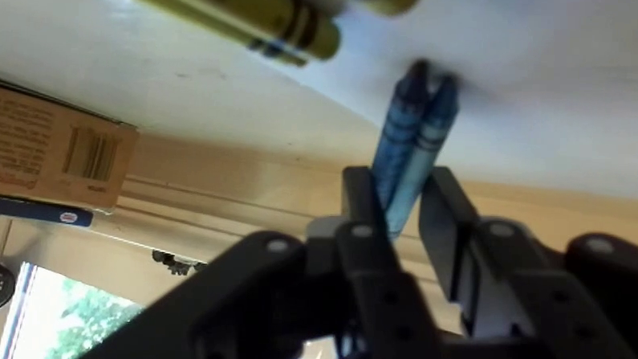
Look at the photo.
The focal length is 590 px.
Check which of the paper at column 620, row 26 and the darker stick at column 396, row 134 is farther from the camera.

darker stick

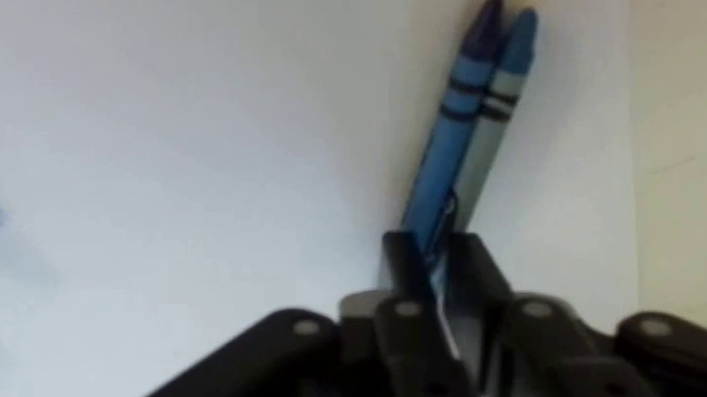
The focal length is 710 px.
Check which of the spot at pixel column 47, row 320 and the paper at column 162, row 99 is farther from the camera.

spot at pixel column 47, row 320

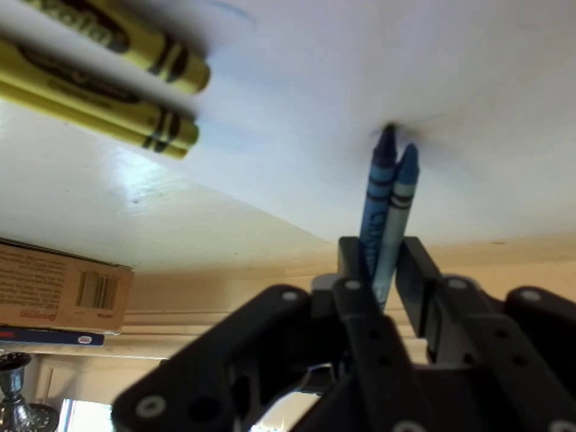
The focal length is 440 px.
Check which of the paler-wrapped blue crayon at column 393, row 225 and the white paper at column 540, row 108 is farther from the camera.

paler-wrapped blue crayon

